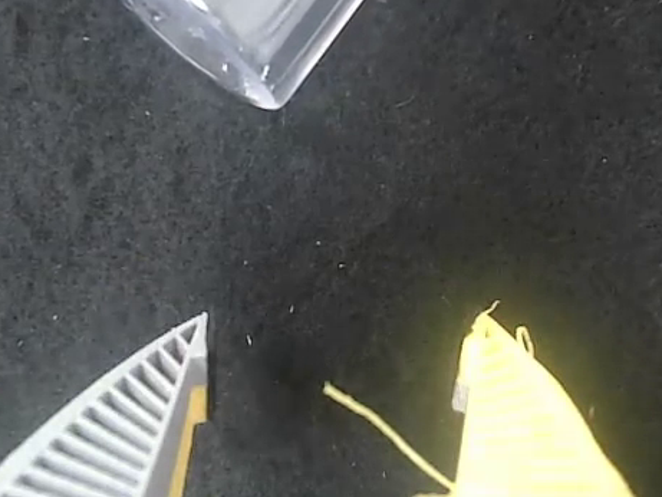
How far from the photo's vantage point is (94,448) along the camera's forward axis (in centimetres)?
9.1

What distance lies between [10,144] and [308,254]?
6.9 cm

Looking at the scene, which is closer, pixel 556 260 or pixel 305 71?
pixel 305 71

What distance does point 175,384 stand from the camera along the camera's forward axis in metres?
0.107

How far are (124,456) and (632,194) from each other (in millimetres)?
119

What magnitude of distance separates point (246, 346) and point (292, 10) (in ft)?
0.228

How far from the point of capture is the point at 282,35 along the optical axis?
0.111 m

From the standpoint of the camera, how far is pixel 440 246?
145mm

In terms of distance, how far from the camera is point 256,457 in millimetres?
140

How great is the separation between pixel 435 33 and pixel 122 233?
0.082 meters

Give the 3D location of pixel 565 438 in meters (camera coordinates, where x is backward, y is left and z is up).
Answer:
(-0.097, -0.033, -0.027)

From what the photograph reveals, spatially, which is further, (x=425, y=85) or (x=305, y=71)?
(x=425, y=85)

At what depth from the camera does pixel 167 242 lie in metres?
0.140

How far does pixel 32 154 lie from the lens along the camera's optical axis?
0.455ft

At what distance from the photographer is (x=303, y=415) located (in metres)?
0.141

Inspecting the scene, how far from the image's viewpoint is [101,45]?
0.141 meters

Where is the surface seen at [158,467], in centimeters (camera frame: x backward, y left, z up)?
(-9.3, 2.5, -3.1)

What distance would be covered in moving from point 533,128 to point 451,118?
1.8cm

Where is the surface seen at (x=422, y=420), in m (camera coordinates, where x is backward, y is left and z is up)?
(-0.143, -0.020, -0.037)

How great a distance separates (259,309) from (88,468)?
5.9cm
